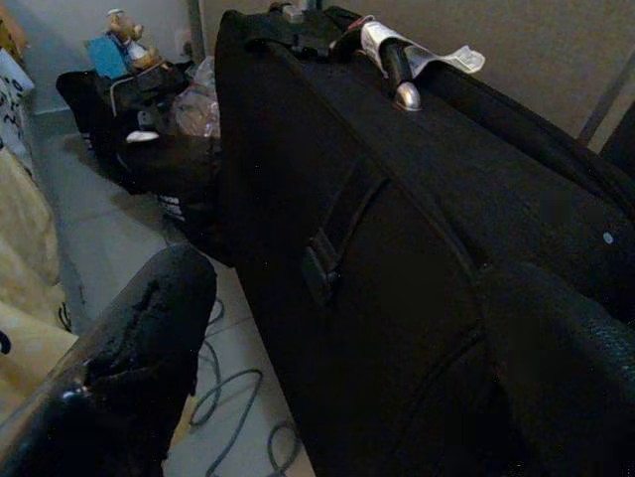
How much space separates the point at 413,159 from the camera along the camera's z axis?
1.144 ft

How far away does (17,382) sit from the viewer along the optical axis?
1.019 ft

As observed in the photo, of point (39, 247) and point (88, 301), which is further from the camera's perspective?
point (88, 301)

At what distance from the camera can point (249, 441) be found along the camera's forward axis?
0.749 m

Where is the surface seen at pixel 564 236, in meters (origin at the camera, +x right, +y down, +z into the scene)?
(0.184, 0.002, 0.293)

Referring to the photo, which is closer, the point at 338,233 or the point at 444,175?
the point at 444,175

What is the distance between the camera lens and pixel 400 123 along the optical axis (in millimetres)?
392

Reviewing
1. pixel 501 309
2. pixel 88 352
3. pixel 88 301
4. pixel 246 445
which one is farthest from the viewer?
pixel 88 301

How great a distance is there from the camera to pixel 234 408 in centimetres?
78.9

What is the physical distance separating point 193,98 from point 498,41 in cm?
73.5

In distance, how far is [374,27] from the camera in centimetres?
44.2

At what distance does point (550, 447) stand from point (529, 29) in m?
0.523

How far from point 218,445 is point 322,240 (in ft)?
1.740

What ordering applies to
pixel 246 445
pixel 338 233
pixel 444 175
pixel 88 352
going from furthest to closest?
1. pixel 246 445
2. pixel 338 233
3. pixel 444 175
4. pixel 88 352

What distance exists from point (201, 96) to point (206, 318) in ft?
3.284

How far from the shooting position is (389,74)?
0.434 metres

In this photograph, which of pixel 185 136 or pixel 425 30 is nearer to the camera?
pixel 425 30

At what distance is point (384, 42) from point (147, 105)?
2.727 feet

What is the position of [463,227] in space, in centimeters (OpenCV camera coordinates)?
(11.0, -0.5, 29.5)

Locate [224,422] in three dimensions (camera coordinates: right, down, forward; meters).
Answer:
(-0.176, 0.366, 0.770)

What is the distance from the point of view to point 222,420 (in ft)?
2.536

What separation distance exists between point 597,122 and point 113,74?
125.9 cm

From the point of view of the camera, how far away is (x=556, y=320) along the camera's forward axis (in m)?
0.075
